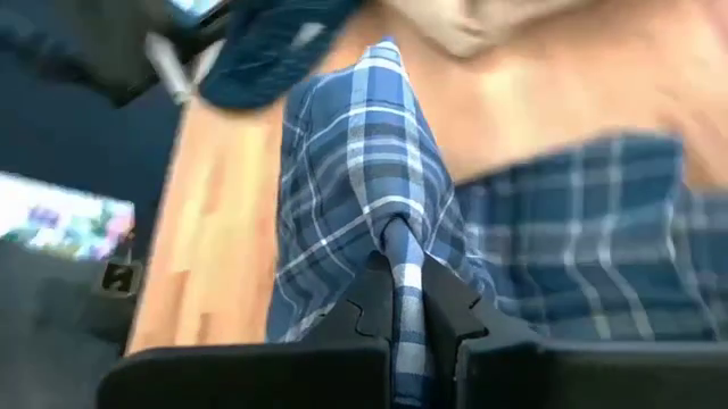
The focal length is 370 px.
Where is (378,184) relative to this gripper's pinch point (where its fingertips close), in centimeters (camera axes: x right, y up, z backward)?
(-0.7, 2.5, -0.2)

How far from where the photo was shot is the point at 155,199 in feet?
7.354

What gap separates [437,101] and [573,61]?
112 mm

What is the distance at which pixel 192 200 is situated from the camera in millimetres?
508

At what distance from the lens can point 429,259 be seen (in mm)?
97

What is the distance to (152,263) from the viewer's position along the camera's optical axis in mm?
507

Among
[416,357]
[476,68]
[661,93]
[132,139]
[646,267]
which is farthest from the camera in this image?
[132,139]

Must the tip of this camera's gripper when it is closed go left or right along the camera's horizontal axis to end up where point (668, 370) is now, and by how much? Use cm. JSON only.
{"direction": "right", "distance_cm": 1.8}

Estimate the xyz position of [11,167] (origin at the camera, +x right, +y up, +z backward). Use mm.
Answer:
(-1626, 177, -1676)

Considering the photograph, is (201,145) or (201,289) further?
(201,145)

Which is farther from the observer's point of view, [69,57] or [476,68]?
[69,57]

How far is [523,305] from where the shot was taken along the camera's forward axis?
216 millimetres

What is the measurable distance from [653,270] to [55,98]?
2.547m

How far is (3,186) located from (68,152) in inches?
13.53

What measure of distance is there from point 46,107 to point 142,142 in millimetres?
483

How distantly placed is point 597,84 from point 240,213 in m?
0.375

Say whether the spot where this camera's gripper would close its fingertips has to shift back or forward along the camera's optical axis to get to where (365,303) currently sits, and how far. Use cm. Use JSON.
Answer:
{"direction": "back", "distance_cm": 3.7}

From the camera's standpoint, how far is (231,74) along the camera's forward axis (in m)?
0.523

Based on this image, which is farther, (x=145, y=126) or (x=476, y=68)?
(x=145, y=126)

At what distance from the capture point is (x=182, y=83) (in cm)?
64.4

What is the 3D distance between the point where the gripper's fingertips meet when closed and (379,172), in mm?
30

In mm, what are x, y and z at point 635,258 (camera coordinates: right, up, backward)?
(141, -28, -194)

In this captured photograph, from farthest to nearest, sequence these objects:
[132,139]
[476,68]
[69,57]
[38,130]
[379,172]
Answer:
[132,139] → [38,130] → [69,57] → [476,68] → [379,172]

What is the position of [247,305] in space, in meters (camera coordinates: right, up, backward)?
(-0.124, -0.102, -0.380)

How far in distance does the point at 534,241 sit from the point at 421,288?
166 mm

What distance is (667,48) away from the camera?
0.250 meters

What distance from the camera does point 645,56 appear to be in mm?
255
